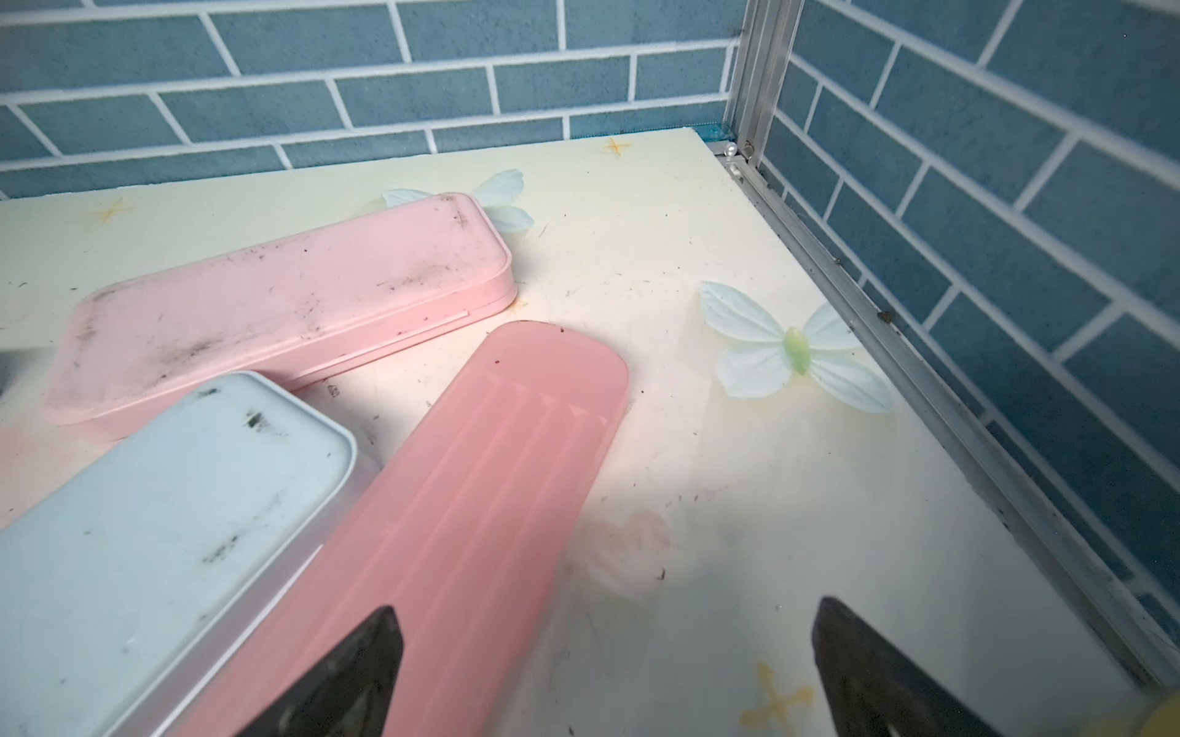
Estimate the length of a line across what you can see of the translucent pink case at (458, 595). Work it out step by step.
Real span ≈ 8.0 cm
Edge pixels: (352, 510), (526, 650)
Span in the image = √((526 - 352)² + (650 - 510)²) = 223 px
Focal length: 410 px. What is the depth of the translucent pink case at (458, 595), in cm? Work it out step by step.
Distance from the camera = focal length · real span / span in the image = 410 · 8.0 / 223 = 14.7 cm
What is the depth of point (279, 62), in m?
0.310
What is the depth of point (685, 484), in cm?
18.0
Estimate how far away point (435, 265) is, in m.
0.217
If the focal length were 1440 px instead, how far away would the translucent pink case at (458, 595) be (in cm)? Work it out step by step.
Distance from the camera = focal length · real span / span in the image = 1440 · 8.0 / 223 = 51.7 cm
